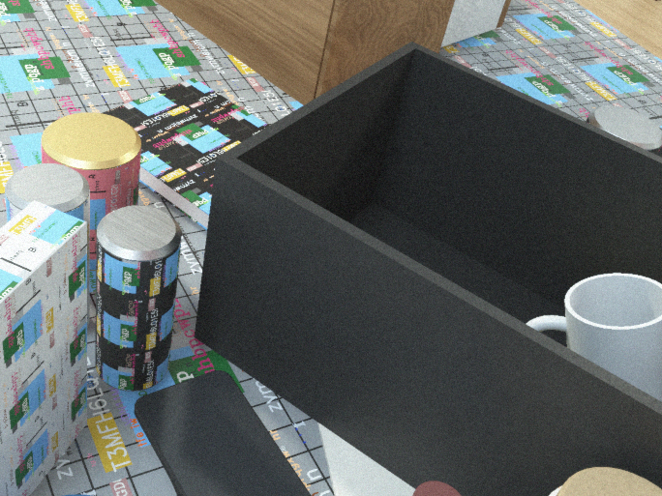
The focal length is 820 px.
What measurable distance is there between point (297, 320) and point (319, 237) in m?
0.075

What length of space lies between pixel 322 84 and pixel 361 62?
6.1 centimetres

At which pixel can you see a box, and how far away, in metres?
[11,359], 0.417 metres

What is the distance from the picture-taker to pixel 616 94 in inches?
43.19

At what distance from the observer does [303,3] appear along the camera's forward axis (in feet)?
2.842

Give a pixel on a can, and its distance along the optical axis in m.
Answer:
(135, 296), 0.517 m

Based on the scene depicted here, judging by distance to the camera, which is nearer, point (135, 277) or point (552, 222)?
point (135, 277)

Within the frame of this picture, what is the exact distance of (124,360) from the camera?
55.6 centimetres

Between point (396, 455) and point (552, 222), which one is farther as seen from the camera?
point (552, 222)

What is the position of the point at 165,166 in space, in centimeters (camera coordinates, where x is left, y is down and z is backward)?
(15.4, -7.5, -75.4)

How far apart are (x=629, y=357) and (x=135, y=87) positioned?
0.593 meters

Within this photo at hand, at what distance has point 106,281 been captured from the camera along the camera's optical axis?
1.692 feet

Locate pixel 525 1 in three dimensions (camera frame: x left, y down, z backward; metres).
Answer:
(-0.304, -0.387, -1.288)

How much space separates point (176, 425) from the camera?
0.559 meters

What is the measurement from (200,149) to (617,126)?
1.316ft

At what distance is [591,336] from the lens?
53.4 centimetres

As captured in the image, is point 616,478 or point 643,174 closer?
point 616,478

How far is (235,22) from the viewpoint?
3.133ft

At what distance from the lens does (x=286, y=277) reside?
1.759ft
